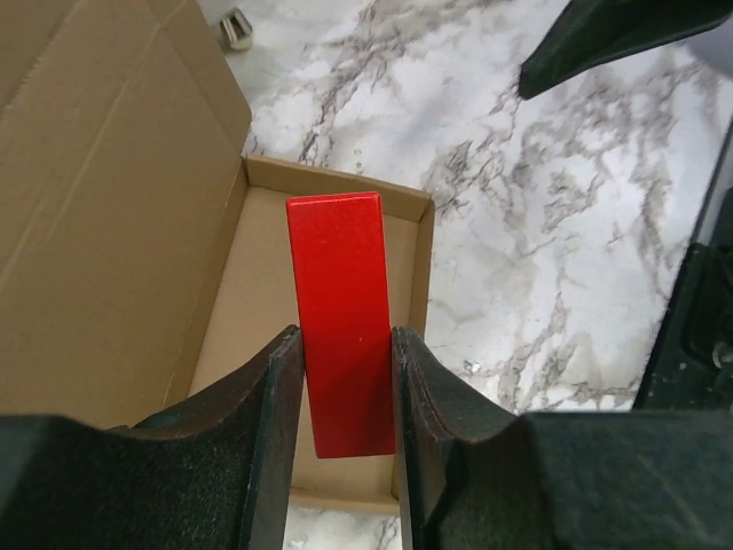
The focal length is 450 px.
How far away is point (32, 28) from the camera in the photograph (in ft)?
0.490

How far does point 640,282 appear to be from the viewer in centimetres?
36.4

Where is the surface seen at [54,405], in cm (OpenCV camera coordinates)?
(-11.6, 4.5, 16.2)

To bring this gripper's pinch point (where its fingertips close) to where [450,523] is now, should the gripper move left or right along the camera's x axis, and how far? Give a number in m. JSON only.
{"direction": "right", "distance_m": 0.019}

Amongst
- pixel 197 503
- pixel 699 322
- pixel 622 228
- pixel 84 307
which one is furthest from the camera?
pixel 622 228

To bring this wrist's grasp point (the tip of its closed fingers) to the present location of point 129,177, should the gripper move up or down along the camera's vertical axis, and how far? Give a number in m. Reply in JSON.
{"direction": "up", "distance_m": 0.064}

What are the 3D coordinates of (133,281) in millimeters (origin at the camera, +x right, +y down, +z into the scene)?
(-107, 0, 200)

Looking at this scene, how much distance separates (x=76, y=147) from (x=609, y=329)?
0.351 metres

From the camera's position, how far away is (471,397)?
0.087 meters

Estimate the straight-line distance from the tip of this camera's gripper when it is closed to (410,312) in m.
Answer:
0.163

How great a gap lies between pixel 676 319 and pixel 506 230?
0.502ft

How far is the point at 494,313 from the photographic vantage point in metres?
0.325

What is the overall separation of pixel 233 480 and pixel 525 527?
48mm

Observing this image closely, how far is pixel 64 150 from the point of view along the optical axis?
0.163m

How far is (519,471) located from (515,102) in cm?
43.3

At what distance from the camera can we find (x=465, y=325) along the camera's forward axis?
317mm

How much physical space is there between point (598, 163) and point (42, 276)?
16.56 inches

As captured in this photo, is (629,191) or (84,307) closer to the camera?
(84,307)

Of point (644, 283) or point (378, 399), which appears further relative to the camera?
point (644, 283)

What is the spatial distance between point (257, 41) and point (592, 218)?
1.056 ft

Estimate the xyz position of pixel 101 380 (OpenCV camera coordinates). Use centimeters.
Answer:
(-11.1, 4.1, 18.3)

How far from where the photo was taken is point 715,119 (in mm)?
465

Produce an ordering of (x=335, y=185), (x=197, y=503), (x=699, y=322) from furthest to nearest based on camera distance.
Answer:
(x=699, y=322), (x=335, y=185), (x=197, y=503)

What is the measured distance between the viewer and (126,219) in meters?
0.195

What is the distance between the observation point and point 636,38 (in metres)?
0.161

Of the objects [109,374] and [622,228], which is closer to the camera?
[109,374]

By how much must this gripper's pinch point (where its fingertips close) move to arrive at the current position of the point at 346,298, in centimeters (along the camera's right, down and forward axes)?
(0.0, -1.3, -1.4)
